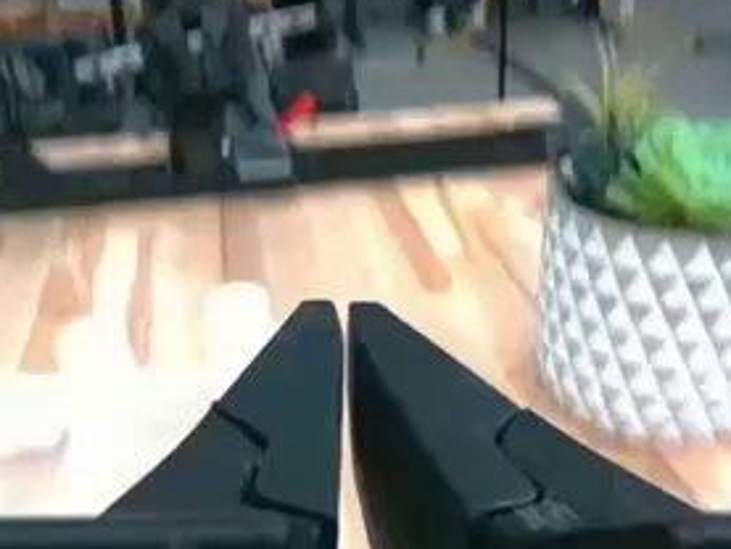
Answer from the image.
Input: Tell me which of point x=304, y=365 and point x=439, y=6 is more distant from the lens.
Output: Point x=439, y=6
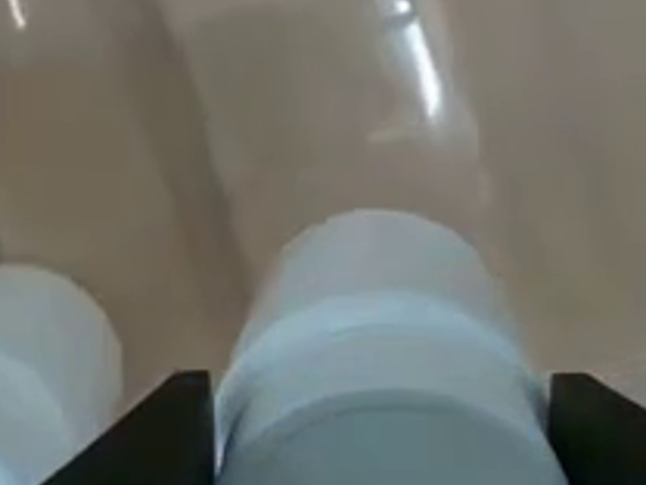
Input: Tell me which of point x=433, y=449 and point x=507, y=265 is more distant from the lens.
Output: Point x=507, y=265
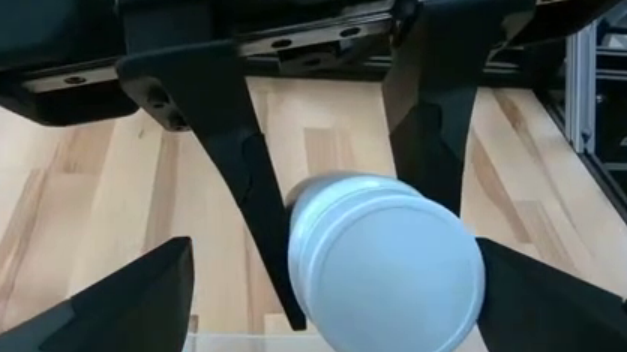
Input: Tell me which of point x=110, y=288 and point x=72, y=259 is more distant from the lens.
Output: Point x=72, y=259
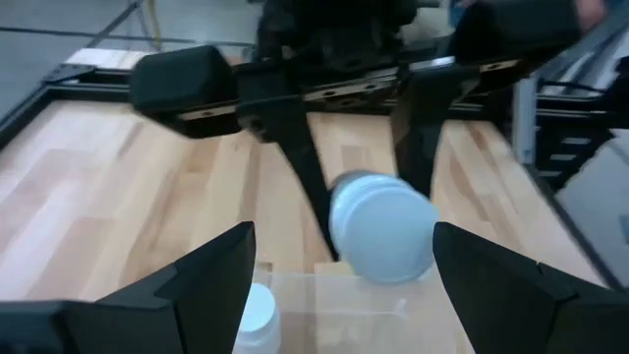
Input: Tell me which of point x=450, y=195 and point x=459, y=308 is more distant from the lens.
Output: Point x=450, y=195
